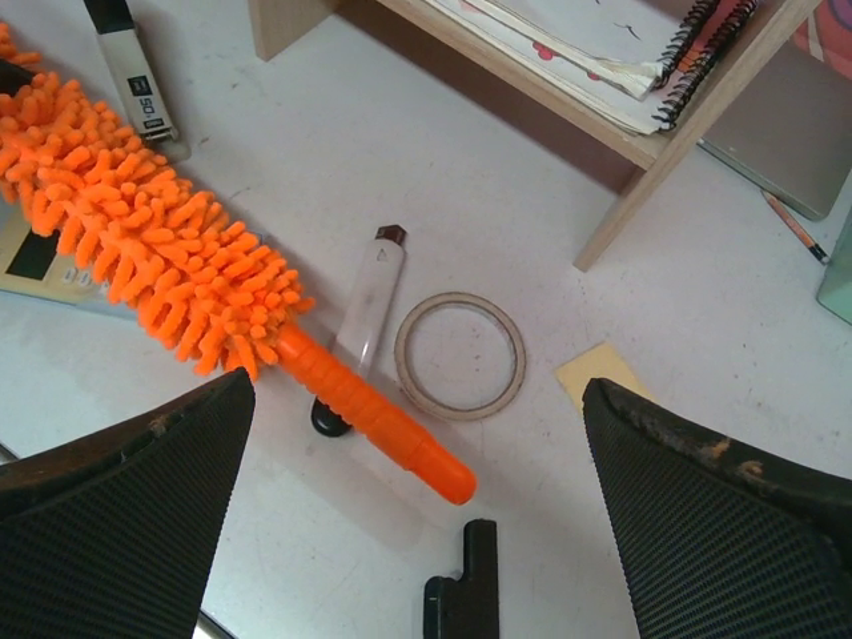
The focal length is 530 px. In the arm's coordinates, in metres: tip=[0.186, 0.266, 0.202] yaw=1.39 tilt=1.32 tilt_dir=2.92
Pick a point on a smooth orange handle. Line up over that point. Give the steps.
Smooth orange handle: pixel (394, 433)
Where the gripper would land: (375, 488)
Gap right in the picture ≈ 0.006 m
Gap up in the picture ≈ 0.019 m
Picture right, in the arm's axes = (cos(yaw), sin(yaw)) = (cos(1.39), sin(1.39)) = (0.180, 0.984)
Picture up, in the arm's axes = (-sin(yaw), cos(yaw)) = (-0.984, 0.180)
Move = gap right × picture right + gap up × picture up = 0.006 × (0.180, 0.984) + 0.019 × (-0.984, 0.180) = (-0.018, 0.009) m
New position = tip + move = (0.186, 0.266) + (-0.018, 0.009) = (0.168, 0.275) m
Length of the move = √((-0.018)² + 0.009²) = 0.02012 m
Lined up to begin with (within 0.02 m)? 0.02012 ≥ 0.02, so no
